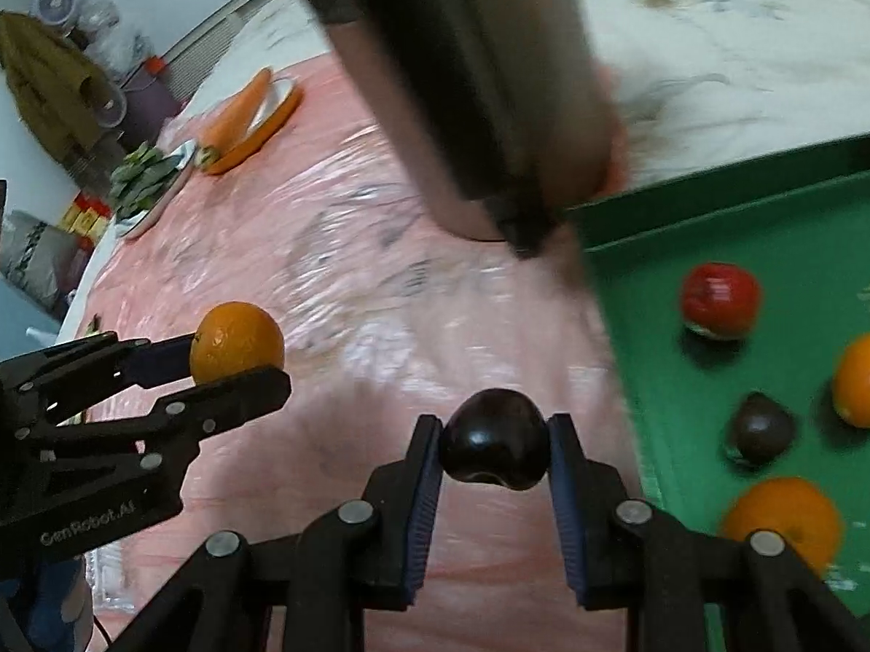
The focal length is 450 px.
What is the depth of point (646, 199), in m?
0.208
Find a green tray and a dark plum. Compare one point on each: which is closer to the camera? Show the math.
Green tray: pixel (667, 333), depth ≈ 19.2 cm
Dark plum: pixel (494, 436), depth ≈ 10.6 cm
Comparison: 10.6 < 19.2
Answer: dark plum
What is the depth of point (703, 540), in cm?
7.2
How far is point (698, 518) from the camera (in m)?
0.146
